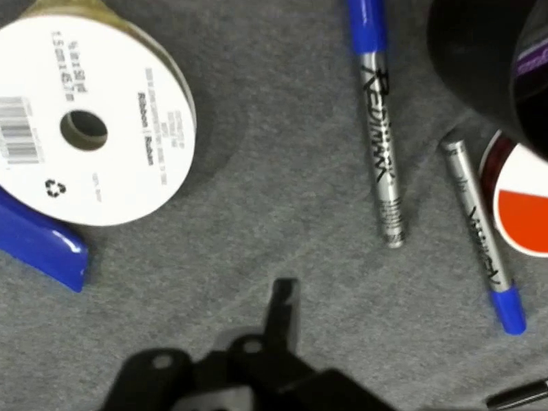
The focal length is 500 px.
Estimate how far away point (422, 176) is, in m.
0.32
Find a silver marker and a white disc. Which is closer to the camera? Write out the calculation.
Silver marker: pixel (381, 137), depth ≈ 28.6 cm
White disc: pixel (119, 144), depth ≈ 25.0 cm
Compare the depths: 25.0 < 28.6
Closer: white disc
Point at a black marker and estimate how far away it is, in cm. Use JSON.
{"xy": [520, 396], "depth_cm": 43.6}
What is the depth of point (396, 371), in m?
0.40
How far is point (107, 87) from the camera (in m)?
0.23
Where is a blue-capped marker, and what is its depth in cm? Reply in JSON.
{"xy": [482, 229], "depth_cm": 32.8}
